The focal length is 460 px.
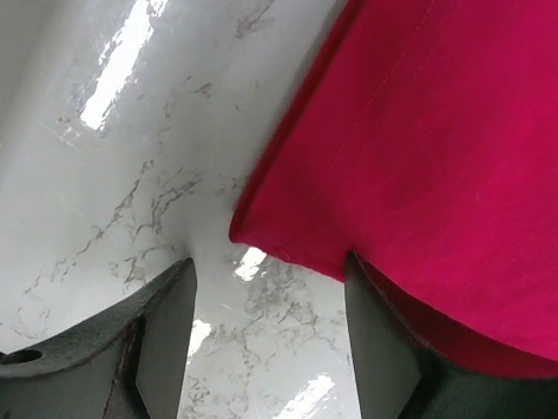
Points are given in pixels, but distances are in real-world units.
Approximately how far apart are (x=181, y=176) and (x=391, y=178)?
6.3 cm

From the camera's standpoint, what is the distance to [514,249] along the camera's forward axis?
0.503ft

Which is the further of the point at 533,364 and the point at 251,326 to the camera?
the point at 251,326

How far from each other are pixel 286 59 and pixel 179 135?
0.036m

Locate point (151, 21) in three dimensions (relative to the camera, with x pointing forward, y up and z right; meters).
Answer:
(0.118, 0.048, -0.033)

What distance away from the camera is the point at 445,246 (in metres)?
0.151

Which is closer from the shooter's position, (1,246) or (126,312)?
(126,312)

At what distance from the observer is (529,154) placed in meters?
0.139

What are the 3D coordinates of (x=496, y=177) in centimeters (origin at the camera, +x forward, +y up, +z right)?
(14.2, 1.0, 6.6)

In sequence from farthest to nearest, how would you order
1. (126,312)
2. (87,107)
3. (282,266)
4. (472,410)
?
(282,266) > (87,107) > (126,312) > (472,410)

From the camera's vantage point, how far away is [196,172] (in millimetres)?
137

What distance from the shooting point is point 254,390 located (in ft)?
0.582

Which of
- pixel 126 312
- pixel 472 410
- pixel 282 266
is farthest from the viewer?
pixel 282 266

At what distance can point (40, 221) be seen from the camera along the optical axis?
0.462 ft

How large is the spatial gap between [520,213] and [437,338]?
0.275 ft

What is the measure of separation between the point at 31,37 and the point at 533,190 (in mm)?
151

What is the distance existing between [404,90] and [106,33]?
0.265 ft

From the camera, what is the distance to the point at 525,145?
138 mm

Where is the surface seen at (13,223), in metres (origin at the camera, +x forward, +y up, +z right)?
(0.141, -0.004, -0.082)

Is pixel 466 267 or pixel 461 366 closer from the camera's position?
pixel 461 366

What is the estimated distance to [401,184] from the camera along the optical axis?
0.141 metres

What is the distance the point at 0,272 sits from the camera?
0.148 meters

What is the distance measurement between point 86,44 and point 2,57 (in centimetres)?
2.3
